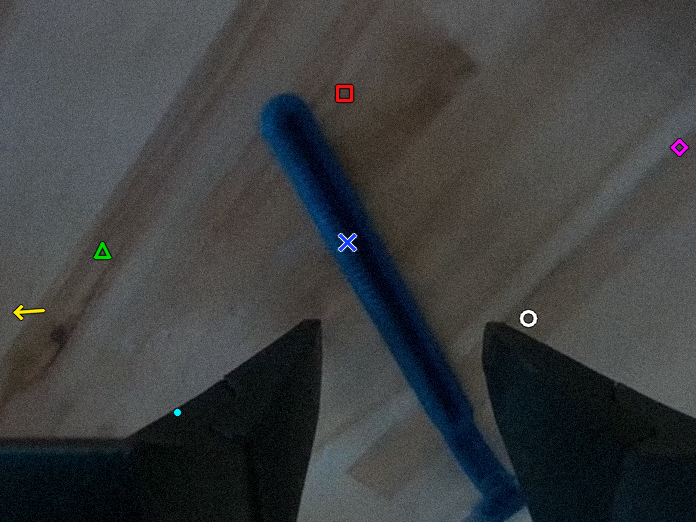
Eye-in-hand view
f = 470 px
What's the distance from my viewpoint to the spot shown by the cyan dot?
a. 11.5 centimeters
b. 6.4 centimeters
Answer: b.
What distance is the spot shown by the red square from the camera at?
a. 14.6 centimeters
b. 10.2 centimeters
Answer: b.
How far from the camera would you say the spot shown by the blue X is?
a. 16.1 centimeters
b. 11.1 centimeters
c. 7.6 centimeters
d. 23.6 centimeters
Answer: b.
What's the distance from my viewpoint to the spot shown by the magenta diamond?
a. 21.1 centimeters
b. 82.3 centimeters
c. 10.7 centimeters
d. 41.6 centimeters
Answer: c.
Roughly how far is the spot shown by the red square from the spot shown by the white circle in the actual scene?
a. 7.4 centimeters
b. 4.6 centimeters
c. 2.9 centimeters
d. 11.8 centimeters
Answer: a.
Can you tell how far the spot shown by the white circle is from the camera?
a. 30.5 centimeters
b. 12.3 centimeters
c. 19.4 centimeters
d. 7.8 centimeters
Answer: b.
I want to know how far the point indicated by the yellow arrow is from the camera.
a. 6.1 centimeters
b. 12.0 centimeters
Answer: b.
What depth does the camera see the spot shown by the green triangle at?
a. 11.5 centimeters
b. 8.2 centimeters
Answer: a.
